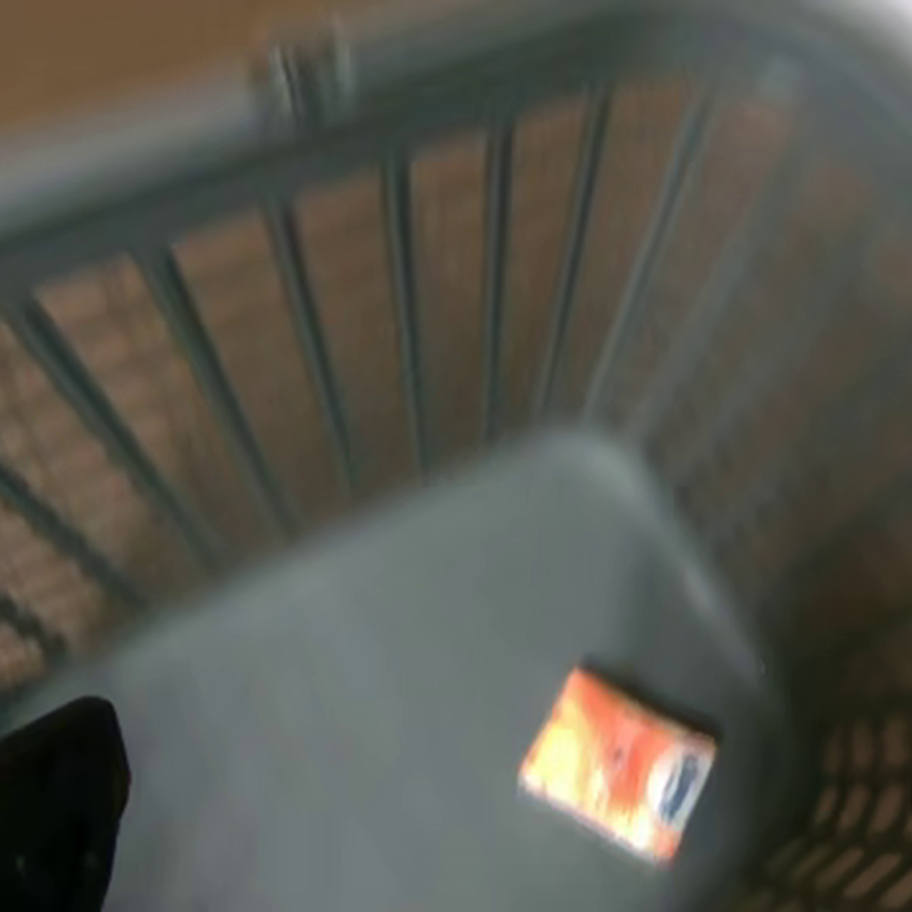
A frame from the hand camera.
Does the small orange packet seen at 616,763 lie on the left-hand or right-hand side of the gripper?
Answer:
Should be right.
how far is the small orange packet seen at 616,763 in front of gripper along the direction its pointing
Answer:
Still 19.8 centimeters.
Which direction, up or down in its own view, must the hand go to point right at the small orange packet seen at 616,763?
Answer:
Down from the camera's view.
